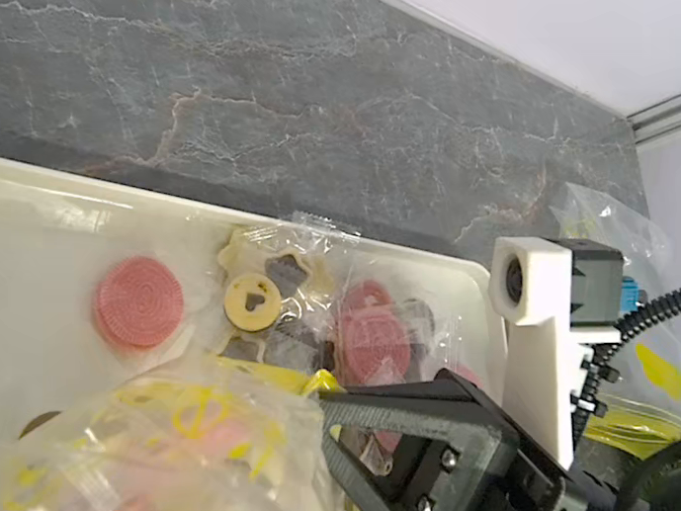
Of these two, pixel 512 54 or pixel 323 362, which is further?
pixel 512 54

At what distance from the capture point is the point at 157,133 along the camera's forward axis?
37.6 centimetres

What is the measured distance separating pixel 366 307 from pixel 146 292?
133mm

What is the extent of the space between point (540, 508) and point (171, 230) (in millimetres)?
218

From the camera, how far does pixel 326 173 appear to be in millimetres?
457

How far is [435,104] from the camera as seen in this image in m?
0.557

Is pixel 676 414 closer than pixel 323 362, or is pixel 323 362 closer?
pixel 323 362

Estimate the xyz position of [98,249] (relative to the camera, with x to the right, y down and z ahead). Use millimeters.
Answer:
(-119, -3, 327)

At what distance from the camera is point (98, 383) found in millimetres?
317

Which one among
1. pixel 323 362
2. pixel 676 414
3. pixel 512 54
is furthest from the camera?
pixel 512 54

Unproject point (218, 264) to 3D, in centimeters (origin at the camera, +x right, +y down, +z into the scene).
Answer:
(-6.5, 0.4, 35.8)

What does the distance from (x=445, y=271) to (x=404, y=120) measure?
0.118 metres

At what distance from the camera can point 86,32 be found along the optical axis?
1.185 ft

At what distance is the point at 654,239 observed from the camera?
638 millimetres

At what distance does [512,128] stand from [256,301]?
1.203 feet

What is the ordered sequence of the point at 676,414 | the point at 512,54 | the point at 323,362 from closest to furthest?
the point at 323,362
the point at 676,414
the point at 512,54

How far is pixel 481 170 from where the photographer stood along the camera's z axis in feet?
1.900

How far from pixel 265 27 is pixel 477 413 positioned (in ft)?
0.989

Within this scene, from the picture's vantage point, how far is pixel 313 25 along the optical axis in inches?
18.93

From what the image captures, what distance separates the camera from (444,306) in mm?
491

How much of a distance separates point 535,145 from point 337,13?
252 millimetres

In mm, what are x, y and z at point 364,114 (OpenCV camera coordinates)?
(18, -99, 496)
